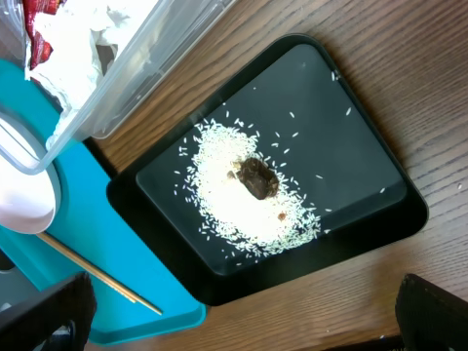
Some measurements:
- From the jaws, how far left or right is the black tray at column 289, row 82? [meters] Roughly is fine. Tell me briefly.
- Looks like 0.04 meters to the right.
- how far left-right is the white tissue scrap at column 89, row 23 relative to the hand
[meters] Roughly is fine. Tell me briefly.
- 0.13 meters to the left, roughly.
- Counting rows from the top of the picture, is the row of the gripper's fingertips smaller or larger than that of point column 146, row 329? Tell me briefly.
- The row number is smaller for the gripper's fingertips.
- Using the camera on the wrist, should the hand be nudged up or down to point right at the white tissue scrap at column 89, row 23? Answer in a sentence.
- Head up to aim at the white tissue scrap at column 89, row 23.
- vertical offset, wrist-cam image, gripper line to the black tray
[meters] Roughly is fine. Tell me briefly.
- 0.03 meters up in the tool frame.
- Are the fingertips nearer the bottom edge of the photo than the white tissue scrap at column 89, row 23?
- Yes.
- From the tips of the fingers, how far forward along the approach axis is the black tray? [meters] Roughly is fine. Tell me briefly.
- 0.20 meters ahead.
